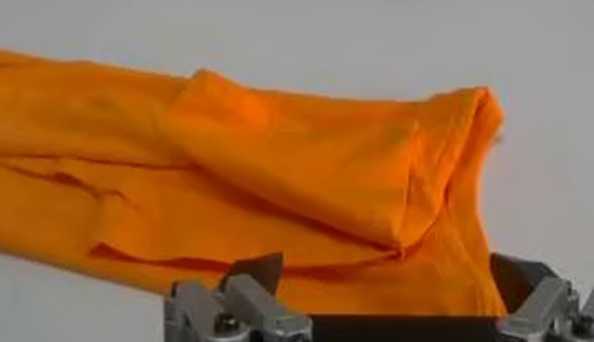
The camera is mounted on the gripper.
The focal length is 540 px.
The spot at pixel (128, 169) is at a depth of 0.334 m.
Of the spot at pixel (9, 45) and the spot at pixel (495, 213), the one in front from the camera's view is the spot at pixel (495, 213).
The depth of the folded shirt at (158, 144) is 0.334 m.
The distance from the camera to the spot at pixel (205, 194) is 0.320 m.
The distance separating the folded shirt at (158, 144) and the spot at pixel (83, 197) is roughly 0.049 m.
